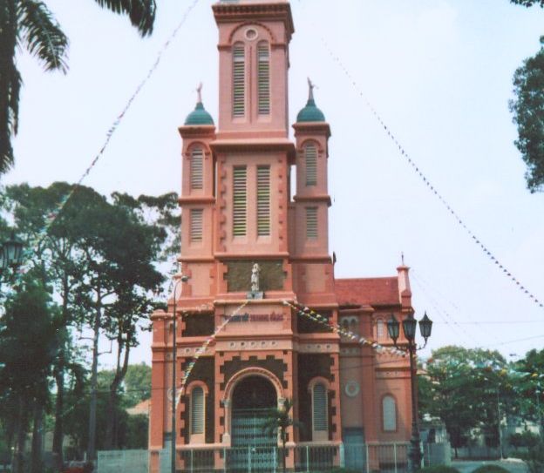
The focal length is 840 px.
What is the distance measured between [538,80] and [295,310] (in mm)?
15437

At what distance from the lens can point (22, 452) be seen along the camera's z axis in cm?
3819

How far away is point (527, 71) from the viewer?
1257 inches

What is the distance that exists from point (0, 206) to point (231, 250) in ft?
60.5

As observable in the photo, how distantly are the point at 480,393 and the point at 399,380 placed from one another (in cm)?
3141

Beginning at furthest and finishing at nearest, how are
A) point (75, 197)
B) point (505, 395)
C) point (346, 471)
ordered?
point (505, 395) > point (75, 197) > point (346, 471)

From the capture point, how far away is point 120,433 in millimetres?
72500

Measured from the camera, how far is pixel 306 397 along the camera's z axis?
3994 centimetres

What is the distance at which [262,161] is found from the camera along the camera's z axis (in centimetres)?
4159

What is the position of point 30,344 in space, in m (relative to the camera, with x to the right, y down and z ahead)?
(-10.42, 4.67, 36.22)

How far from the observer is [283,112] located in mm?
42031

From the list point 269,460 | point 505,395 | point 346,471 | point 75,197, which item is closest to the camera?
point 346,471

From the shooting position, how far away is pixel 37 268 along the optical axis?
166 feet

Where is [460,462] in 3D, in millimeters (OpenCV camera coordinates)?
(14521, 17438, 64438)

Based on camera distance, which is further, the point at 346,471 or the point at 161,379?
the point at 161,379

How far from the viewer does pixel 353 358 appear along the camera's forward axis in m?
42.0

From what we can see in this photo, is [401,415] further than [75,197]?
No

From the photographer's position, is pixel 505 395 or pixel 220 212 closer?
pixel 220 212

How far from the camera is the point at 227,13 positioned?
42.8m

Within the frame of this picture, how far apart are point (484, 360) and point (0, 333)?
175 feet

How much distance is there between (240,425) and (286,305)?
6058 millimetres

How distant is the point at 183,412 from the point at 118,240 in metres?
17.2

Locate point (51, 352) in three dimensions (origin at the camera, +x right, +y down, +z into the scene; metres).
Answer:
(-9.63, 5.05, 36.50)
